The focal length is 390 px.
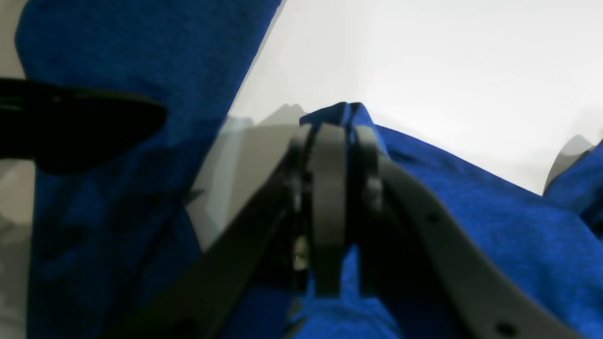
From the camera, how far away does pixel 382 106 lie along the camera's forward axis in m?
0.25

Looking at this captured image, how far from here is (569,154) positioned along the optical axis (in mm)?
258

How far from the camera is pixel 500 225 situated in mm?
241

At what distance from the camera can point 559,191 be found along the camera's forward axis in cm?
25.3
